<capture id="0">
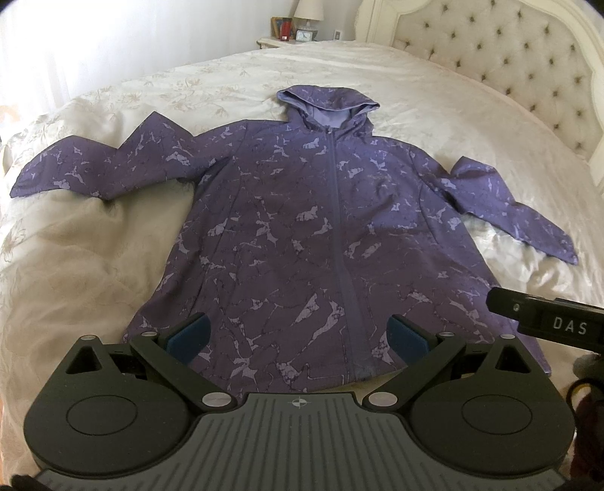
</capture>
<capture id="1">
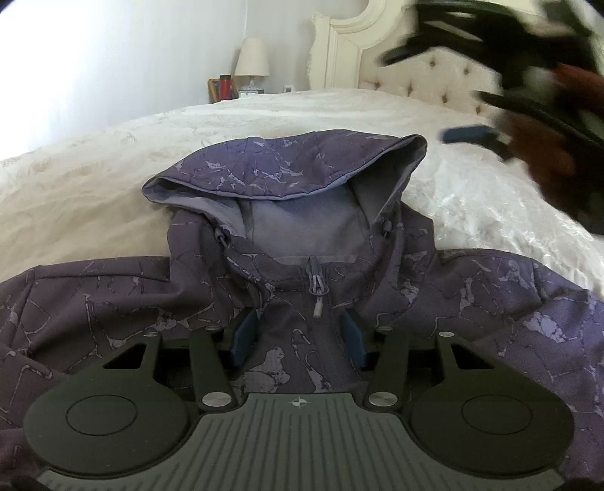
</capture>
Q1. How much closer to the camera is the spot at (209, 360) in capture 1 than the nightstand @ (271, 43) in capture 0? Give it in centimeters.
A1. 128.4 centimeters

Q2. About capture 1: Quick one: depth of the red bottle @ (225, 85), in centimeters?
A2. About 118.6 centimeters

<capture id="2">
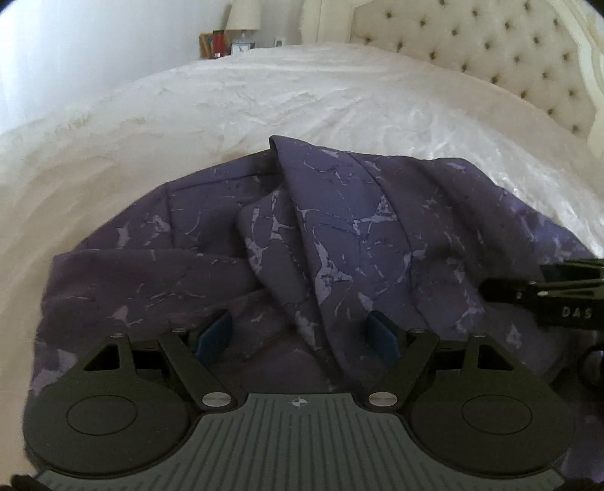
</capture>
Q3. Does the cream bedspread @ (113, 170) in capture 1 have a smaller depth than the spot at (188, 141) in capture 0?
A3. Yes

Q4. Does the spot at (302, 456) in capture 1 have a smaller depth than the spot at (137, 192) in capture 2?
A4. Yes

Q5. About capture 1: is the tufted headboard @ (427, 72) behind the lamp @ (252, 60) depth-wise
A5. No

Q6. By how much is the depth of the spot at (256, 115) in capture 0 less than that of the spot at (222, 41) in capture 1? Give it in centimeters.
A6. 62.7 centimeters

